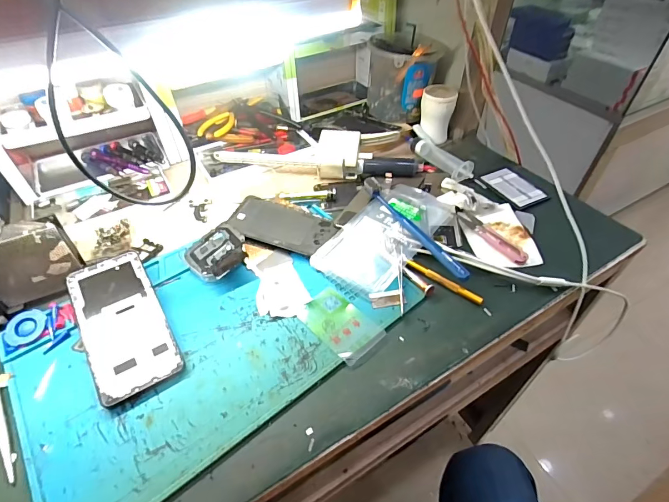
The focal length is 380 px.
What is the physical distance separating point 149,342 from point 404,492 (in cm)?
84.0

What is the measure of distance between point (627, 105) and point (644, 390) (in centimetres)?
89.9

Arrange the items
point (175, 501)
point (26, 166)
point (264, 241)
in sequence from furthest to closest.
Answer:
point (26, 166) → point (264, 241) → point (175, 501)

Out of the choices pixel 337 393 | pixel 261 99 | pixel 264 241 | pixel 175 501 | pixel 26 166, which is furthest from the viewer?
pixel 261 99

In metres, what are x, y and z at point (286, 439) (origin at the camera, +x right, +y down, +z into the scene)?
(-0.041, 0.160, 0.321)

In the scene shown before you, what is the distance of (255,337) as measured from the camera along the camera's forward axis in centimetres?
38.9

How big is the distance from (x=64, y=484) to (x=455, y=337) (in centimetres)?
36.3

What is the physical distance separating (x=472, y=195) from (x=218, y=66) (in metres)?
0.42

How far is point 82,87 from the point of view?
0.54m

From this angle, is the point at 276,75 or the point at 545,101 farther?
the point at 545,101

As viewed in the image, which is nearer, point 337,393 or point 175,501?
point 175,501

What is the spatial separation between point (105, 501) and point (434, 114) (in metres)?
0.62

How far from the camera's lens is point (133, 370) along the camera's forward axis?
0.35 meters

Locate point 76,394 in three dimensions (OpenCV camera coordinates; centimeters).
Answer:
(-23.7, 13.2, 34.9)

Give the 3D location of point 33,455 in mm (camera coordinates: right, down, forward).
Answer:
(-250, 169, 314)

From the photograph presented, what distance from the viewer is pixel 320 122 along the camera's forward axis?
2.321ft

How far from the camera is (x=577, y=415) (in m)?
1.11

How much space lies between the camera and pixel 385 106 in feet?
2.18

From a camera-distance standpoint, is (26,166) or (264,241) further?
(26,166)

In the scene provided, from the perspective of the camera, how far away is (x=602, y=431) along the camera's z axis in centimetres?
107.3

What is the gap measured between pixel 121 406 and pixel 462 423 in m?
0.97

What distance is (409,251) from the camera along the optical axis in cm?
45.7

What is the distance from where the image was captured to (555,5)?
1.46 meters
